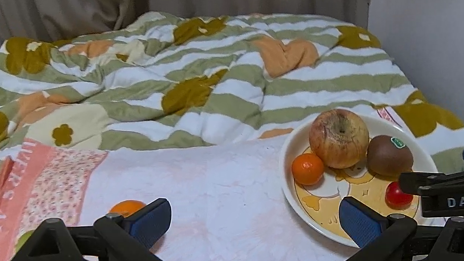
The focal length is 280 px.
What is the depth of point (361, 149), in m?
0.305
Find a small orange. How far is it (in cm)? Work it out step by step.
Pixel: (307, 168)
Edge pixels: (304, 153), (311, 184)
Apparent span = √((311 − 304)² + (184 − 153)²) = 32 px
Real span ≈ 3.7 cm
Depth = focal length × real span ÷ apparent span = 280 × 3.7 ÷ 32 = 32.4 cm
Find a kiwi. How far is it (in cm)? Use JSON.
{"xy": [388, 154], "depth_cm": 31.0}
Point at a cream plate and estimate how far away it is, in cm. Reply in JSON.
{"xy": [315, 203], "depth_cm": 30.7}
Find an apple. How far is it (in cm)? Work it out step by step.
Pixel: (339, 134)
Edge pixels: (318, 115), (360, 159)
Apparent span = √((360 − 318)² + (159 − 115)²) = 61 px
Real span ≈ 7.1 cm
Depth = focal length × real span ÷ apparent span = 280 × 7.1 ÷ 61 = 32.6 cm
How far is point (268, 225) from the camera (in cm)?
29.6
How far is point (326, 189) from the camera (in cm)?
32.2
